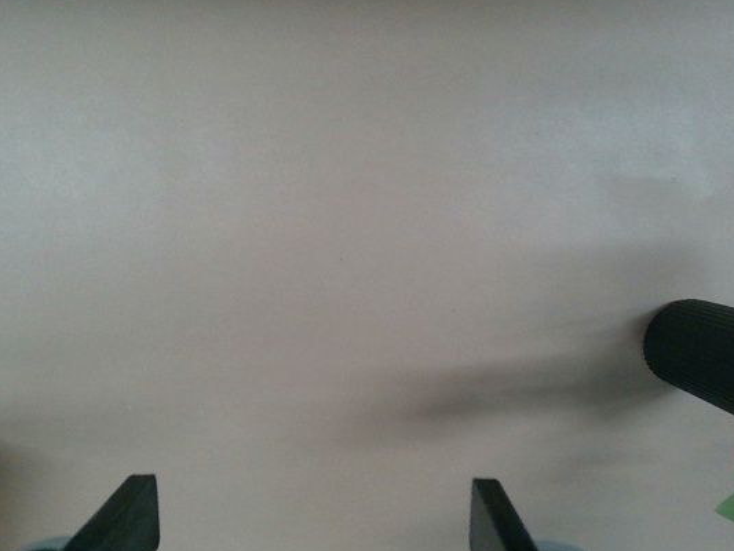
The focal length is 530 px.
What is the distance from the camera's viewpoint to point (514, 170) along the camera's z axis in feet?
1.83

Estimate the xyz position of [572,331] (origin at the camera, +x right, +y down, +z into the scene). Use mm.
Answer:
(222, 61, 580)

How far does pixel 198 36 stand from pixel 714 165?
1.790 feet

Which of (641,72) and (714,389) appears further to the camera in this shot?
(641,72)

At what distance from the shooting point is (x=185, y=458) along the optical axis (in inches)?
22.20

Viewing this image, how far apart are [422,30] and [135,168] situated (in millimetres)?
316

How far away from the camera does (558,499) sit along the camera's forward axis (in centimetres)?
60.0

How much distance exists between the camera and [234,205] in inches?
21.26

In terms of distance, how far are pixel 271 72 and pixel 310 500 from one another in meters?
0.45

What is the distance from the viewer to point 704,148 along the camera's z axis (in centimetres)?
56.9

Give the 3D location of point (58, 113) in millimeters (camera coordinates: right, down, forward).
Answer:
(-303, -159, 518)

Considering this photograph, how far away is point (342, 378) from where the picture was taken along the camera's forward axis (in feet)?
1.86

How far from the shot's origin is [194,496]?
570 millimetres

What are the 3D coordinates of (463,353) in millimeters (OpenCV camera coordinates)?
(103, 84, 574)

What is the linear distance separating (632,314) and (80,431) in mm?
609

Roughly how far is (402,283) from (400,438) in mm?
172

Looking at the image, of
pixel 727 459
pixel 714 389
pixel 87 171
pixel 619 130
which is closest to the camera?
pixel 714 389

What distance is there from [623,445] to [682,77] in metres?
0.40

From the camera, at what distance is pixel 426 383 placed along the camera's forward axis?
0.57m

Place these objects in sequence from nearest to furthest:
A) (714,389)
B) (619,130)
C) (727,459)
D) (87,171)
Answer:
(714,389), (87,171), (619,130), (727,459)

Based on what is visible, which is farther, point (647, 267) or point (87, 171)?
point (647, 267)

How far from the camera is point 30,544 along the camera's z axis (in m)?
0.56
